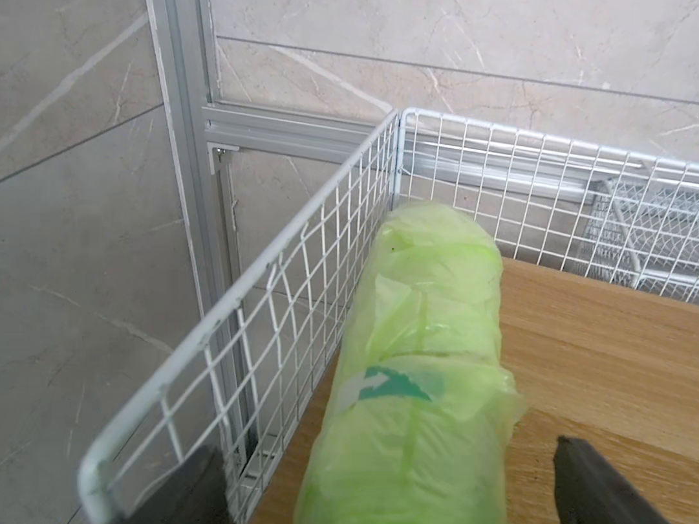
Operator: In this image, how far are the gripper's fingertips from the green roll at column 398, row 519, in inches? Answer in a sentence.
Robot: The gap between the jaw tips and the green roll at column 398, row 519 is about 0.6 inches.
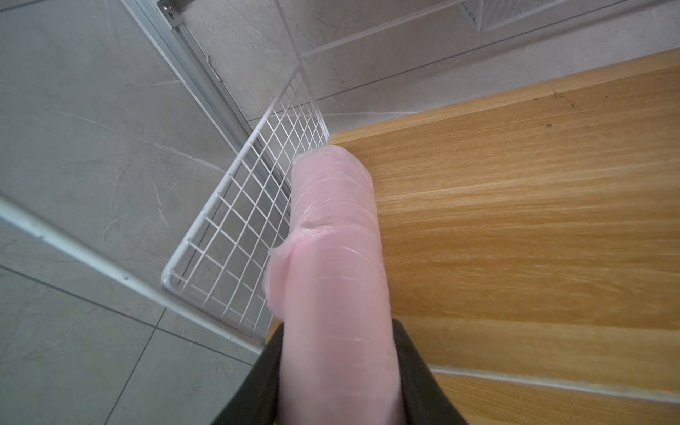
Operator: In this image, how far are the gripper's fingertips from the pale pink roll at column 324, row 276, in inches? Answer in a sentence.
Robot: The gap between the jaw tips and the pale pink roll at column 324, row 276 is about 1.3 inches.
